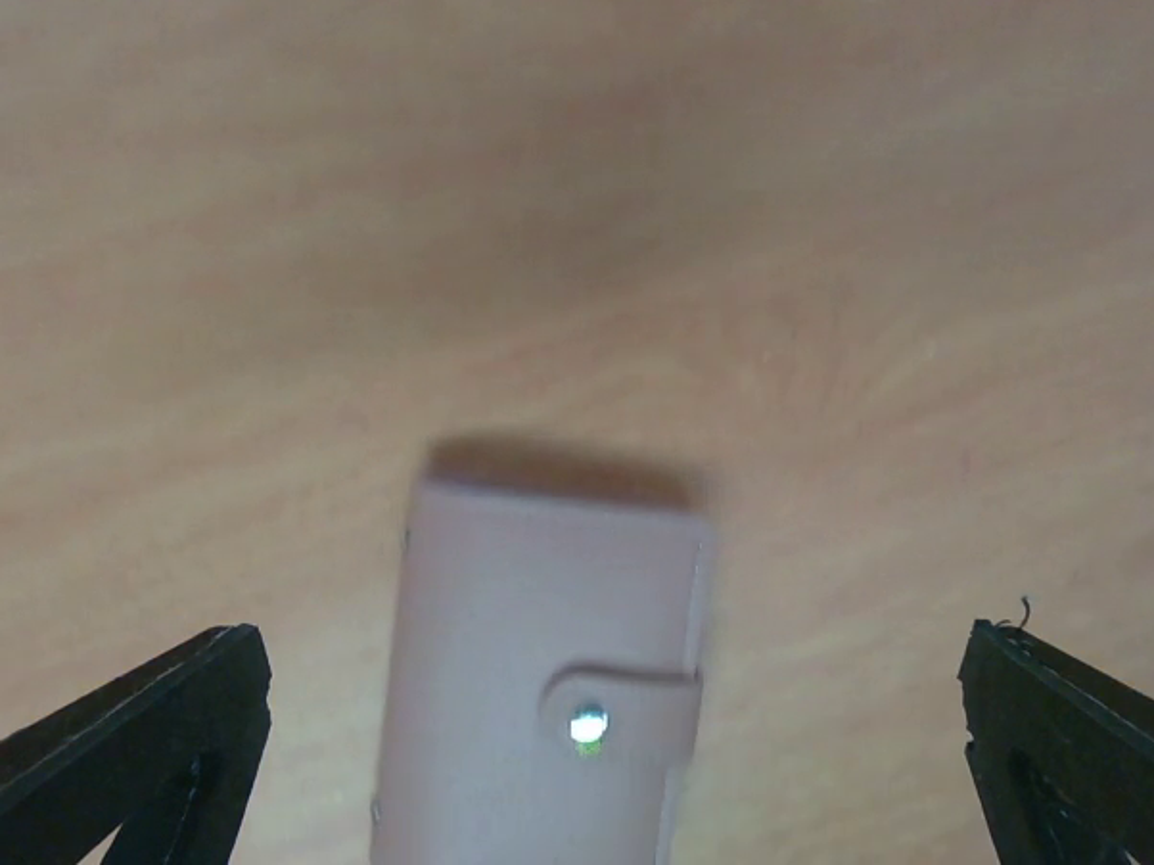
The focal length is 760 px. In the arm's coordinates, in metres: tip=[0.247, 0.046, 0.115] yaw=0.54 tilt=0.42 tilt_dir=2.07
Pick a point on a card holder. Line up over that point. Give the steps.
Card holder: at (547, 687)
Where the gripper would land: (608, 511)
Gap right in the picture ≈ -0.017 m
Gap up in the picture ≈ -0.048 m
Picture right, in the arm's axes = (cos(yaw), sin(yaw)) = (cos(0.54), sin(0.54)) = (0.858, 0.514)
Picture up, in the arm's axes = (-sin(yaw), cos(yaw)) = (-0.514, 0.858)
Move = gap right × picture right + gap up × picture up = -0.017 × (0.858, 0.514) + (-0.048) × (-0.514, 0.858) = (0.010, -0.050) m
Target = tip + move = (0.247, 0.046) + (0.010, -0.050) = (0.257, -0.004) m
Distance to move = √(0.010² + (-0.050)²) = 0.051 m
Lined up before moving (within 0.02 m)? 0.051 ≥ 0.02, so no
